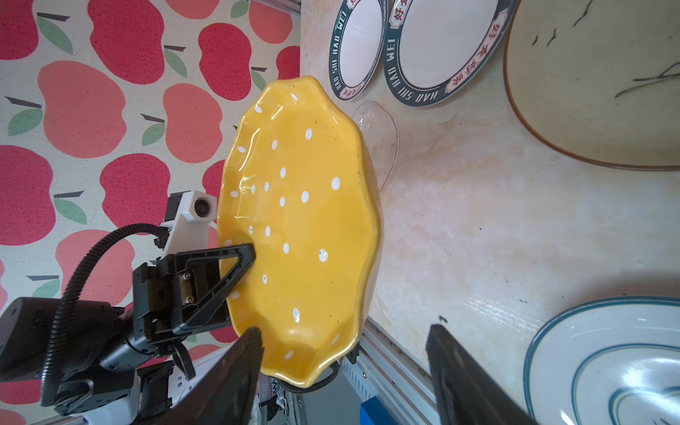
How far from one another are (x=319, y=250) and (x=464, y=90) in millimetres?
231

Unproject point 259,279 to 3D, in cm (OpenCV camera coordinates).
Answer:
(-7.6, 6.5, 21.5)

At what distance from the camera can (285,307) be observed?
0.623 ft

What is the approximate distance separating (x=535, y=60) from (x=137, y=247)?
0.812 metres

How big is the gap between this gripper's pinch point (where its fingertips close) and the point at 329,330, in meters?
0.067

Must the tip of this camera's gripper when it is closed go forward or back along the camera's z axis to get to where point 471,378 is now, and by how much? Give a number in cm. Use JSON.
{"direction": "back", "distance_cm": 3.2}

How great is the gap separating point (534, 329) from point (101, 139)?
82.8 cm

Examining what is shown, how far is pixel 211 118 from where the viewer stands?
64.6 cm

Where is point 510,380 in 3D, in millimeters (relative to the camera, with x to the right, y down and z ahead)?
(162, 162, 231)

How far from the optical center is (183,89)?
0.608 metres

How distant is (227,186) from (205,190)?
1.624 ft

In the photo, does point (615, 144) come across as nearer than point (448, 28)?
Yes

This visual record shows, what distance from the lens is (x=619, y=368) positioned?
16.7 cm

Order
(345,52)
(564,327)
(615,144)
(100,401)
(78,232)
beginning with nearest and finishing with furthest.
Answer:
(615,144)
(564,327)
(100,401)
(345,52)
(78,232)

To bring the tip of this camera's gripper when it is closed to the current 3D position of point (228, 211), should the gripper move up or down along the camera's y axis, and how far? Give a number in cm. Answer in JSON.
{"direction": "up", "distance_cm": 4.3}

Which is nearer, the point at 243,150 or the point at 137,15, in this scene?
the point at 243,150

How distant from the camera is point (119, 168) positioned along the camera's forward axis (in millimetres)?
558

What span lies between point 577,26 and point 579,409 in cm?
27.7

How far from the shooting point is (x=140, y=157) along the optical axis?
1.888 ft

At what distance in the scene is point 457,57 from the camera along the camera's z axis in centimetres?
26.3

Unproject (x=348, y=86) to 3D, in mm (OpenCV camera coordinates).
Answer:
(9, -210, 456)

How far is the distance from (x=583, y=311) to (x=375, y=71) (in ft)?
1.229

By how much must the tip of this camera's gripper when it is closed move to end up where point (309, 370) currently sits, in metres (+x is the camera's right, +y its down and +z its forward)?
(-0.021, 0.049, 0.057)

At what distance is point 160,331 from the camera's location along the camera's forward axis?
0.200m

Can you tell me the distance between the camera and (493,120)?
237mm

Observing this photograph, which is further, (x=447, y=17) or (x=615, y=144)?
(x=447, y=17)

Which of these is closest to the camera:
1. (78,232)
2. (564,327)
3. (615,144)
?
(615,144)
